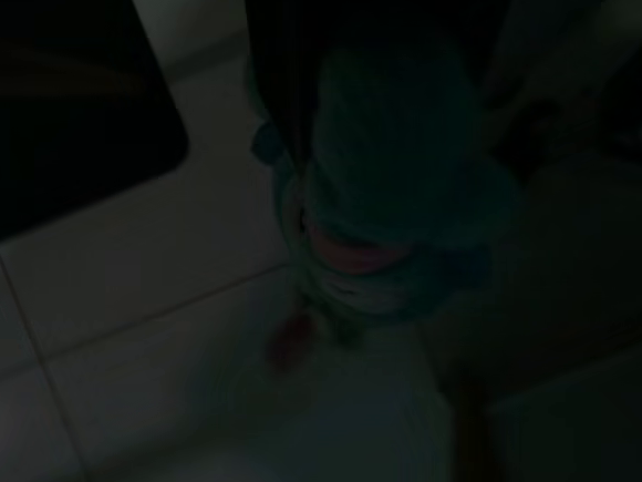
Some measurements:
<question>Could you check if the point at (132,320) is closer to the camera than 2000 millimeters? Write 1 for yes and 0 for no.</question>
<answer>1</answer>
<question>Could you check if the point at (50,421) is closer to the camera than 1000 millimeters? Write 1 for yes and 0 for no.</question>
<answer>1</answer>
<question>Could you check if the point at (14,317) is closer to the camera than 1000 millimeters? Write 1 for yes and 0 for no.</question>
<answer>1</answer>
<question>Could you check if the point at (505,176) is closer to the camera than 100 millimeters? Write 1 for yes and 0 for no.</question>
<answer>1</answer>
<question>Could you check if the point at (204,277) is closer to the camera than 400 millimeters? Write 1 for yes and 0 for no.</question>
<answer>0</answer>
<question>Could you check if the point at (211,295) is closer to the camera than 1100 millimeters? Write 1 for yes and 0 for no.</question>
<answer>1</answer>
